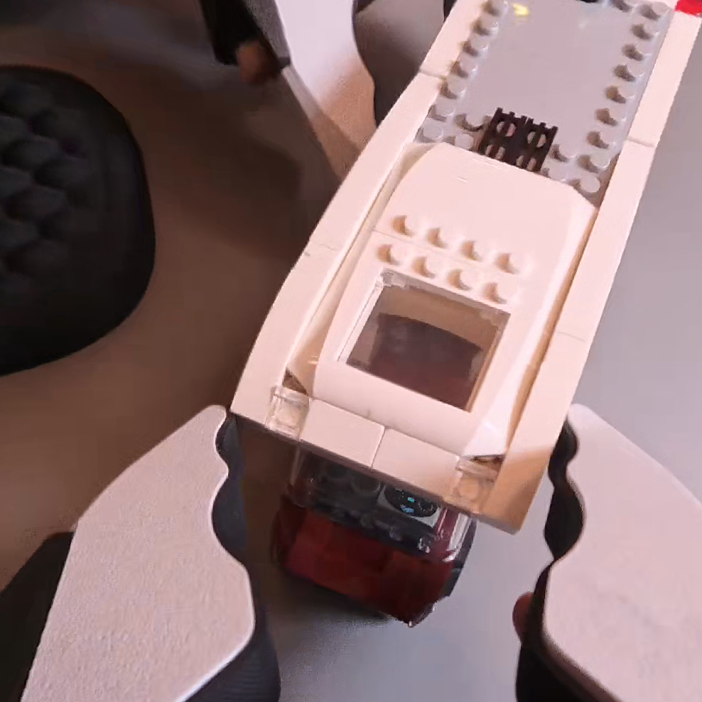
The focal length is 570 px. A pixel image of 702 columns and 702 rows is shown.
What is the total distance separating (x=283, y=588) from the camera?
0.175 metres

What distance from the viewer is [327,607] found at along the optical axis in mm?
171

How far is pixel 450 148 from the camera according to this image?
144mm

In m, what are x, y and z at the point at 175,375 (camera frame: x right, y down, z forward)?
(-0.062, 0.012, 0.211)

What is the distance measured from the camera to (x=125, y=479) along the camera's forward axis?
102mm

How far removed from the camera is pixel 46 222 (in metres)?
0.219

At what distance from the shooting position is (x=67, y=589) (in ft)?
0.256

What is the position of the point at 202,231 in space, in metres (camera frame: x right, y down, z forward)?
(-0.056, -0.042, 0.239)

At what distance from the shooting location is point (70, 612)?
7.4 centimetres

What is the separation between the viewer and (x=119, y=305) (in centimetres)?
21.7

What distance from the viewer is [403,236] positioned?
13.3 centimetres

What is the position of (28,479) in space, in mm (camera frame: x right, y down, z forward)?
(-107, 46, 196)
